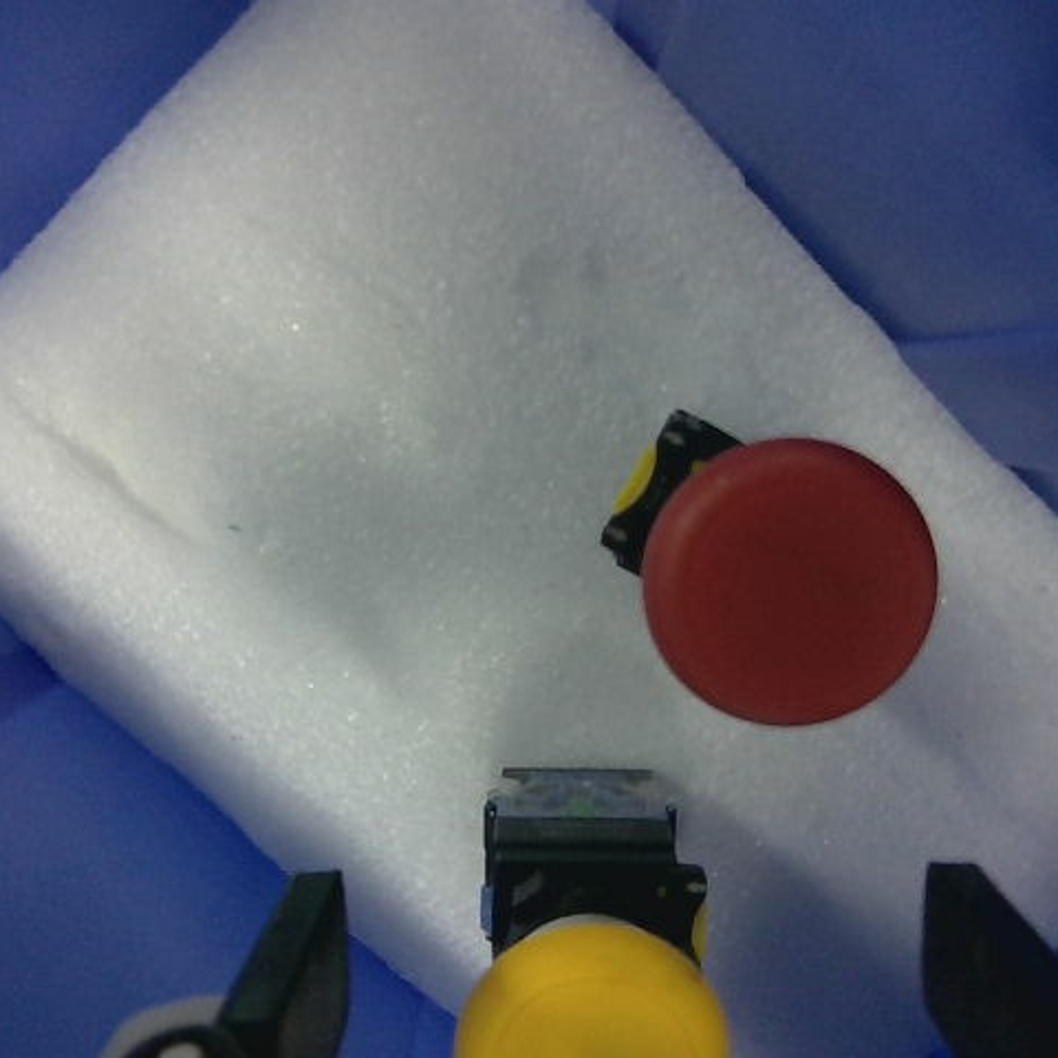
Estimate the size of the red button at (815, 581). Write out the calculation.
Real size ≈ 3.7 cm
Endpoints: (644, 581), (935, 581)
Apparent size = 935 - 644 = 291 px
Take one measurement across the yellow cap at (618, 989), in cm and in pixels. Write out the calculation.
Real size ≈ 3.2 cm
Endpoints: (477, 989), (710, 989)
Apparent size = 710 - 477 = 233 px
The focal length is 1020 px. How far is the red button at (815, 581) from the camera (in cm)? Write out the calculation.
Distance = focal length × real size / apparent size = 1020 × 3.7 / 291 = 13.0 cm
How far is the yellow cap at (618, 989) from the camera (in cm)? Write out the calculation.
Distance = focal length × real size / apparent size = 1020 × 3.2 / 233 = 14.0 cm
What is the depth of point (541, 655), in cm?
21.0
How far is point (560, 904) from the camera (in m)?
0.171
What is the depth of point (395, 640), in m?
0.209
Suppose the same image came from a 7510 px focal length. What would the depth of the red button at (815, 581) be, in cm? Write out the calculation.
Distance = focal length × real size / apparent size = 7510 × 3.7 / 291 = 95.5 cm
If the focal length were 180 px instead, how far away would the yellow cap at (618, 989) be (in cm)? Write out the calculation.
Distance = focal length × real size / apparent size = 180 × 3.2 / 233 = 2.5 cm
